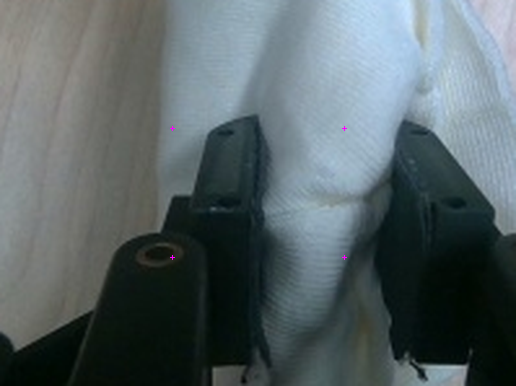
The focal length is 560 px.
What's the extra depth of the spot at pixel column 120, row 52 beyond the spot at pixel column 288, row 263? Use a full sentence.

Depth-wise, the spot at pixel column 120, row 52 exceeds the spot at pixel column 288, row 263 by 74 millimeters.

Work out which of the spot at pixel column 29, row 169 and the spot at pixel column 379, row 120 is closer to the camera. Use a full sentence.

Comparing the spot at pixel column 29, row 169 and the spot at pixel column 379, row 120, the smaller distance from the camera belongs to the spot at pixel column 379, row 120.

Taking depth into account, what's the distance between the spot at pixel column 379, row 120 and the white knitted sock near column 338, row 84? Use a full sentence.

The segment joining the spot at pixel column 379, row 120 and the white knitted sock near column 338, row 84 has a length of 9 millimeters.

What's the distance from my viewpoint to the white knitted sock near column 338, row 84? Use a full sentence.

As far as I can tell, the white knitted sock near column 338, row 84 is 89 millimeters from the camera.

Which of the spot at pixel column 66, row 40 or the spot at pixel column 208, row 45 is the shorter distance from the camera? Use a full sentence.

From the camera's viewpoint, the closer of the spot at pixel column 66, row 40 and the spot at pixel column 208, row 45 is the spot at pixel column 208, row 45.

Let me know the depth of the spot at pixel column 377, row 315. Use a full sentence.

The z-distance from the camera to the spot at pixel column 377, row 315 is 96 millimeters.

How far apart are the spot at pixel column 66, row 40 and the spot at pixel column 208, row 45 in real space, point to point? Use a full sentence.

In the real scene, the spot at pixel column 66, row 40 and the spot at pixel column 208, row 45 are separated by 83 millimeters, point to point.

